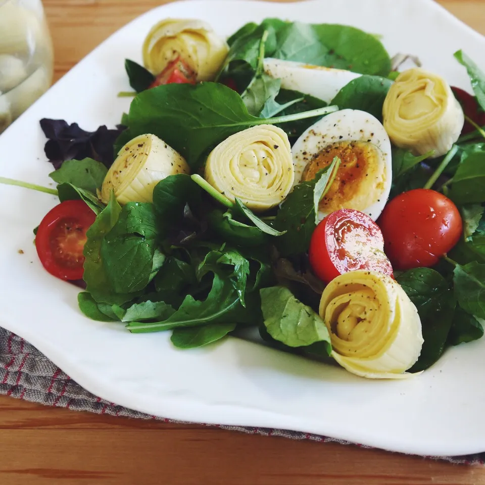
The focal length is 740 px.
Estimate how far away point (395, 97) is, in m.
0.291
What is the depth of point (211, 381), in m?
0.241
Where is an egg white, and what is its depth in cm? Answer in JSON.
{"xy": [342, 134], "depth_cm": 29.1}
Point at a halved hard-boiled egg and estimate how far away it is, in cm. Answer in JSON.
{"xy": [354, 158], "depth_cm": 28.6}
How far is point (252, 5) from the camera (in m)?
0.370
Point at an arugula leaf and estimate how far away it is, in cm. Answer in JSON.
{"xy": [194, 115], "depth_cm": 28.6}
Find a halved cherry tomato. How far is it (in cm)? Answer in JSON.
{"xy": [420, 228], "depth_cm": 27.1}
